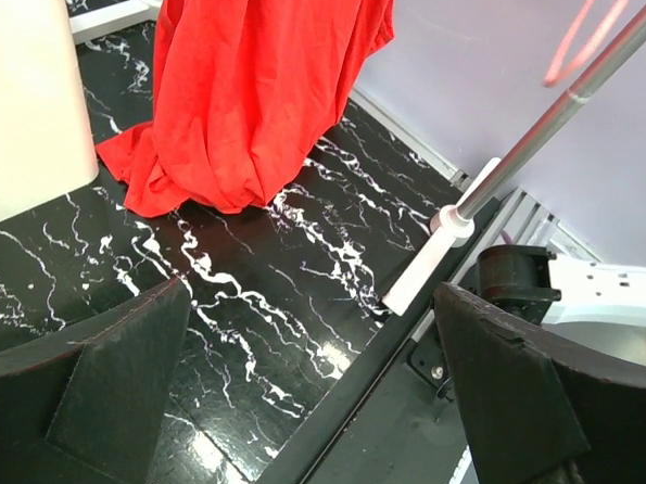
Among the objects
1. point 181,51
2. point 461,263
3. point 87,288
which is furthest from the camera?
point 461,263

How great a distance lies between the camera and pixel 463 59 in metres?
0.672

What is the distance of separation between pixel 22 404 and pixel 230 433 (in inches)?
14.79

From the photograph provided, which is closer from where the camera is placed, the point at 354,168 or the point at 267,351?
the point at 267,351

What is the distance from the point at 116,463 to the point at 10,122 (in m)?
0.381

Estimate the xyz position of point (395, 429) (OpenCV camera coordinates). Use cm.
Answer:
(7.8, 20.1, 45.5)

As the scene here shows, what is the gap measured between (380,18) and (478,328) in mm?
530

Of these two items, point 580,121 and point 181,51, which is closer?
point 181,51

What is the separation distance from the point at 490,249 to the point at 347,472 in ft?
0.909

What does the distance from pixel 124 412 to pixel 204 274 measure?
38.7 cm

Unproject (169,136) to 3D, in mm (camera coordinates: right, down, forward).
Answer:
(-162, -112, 443)

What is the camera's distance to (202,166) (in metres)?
0.471

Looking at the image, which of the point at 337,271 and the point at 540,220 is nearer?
the point at 337,271

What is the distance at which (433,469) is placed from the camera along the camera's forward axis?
0.445 meters

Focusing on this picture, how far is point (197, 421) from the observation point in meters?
0.402

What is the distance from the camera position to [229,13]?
1.287ft

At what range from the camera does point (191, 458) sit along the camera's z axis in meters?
0.386

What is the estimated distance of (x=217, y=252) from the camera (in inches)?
19.64

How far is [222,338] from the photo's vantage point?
17.73 inches

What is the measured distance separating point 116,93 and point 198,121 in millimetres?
205

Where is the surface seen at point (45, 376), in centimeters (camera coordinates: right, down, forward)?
(-4.9, 2.4, 7.3)

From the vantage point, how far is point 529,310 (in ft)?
1.386

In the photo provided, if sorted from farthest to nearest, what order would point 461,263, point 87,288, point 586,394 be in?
1. point 461,263
2. point 87,288
3. point 586,394
